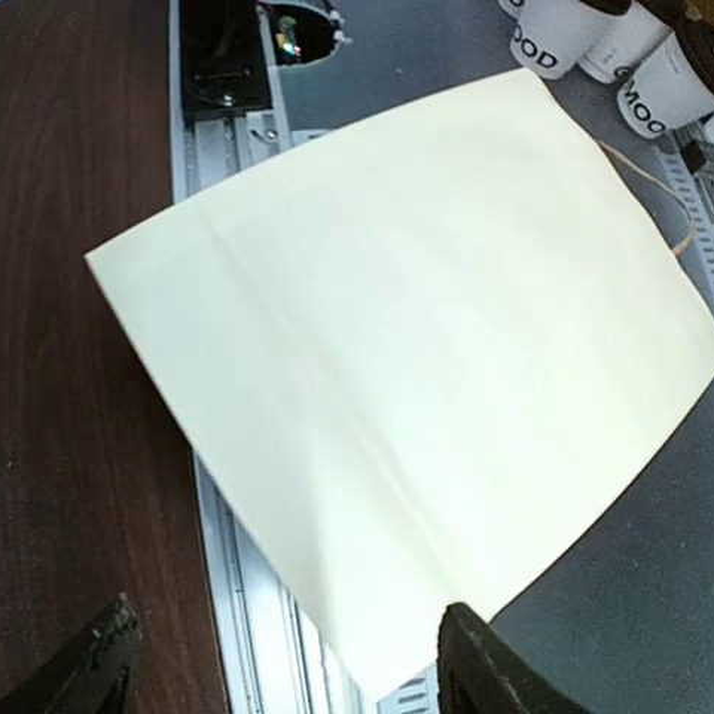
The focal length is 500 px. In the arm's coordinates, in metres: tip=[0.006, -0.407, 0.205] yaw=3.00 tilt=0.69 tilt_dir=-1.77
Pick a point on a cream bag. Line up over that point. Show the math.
Cream bag: pixel (421, 372)
Where the gripper would land: (278, 580)
Error right in the picture ≈ 0.055 m
Error up in the picture ≈ 0.076 m
Picture right, in the arm's axes = (cos(yaw), sin(yaw)) = (cos(3.00), sin(3.00)) = (-0.990, 0.141)
Picture up, in the arm's axes = (-sin(yaw), cos(yaw)) = (-0.141, -0.990)
Move = error right × picture right + error up × picture up = 0.055 × (-0.990, 0.141) + 0.076 × (-0.141, -0.990) = (-0.065, -0.067) m
Target = tip + move = (0.006, -0.407) + (-0.065, -0.067) = (-0.059, -0.474) m
Length of the move = √((-0.065)² + (-0.067)²) = 0.093 m
Lined up already (within 0.02 m)? 0.093 ≥ 0.02, so no
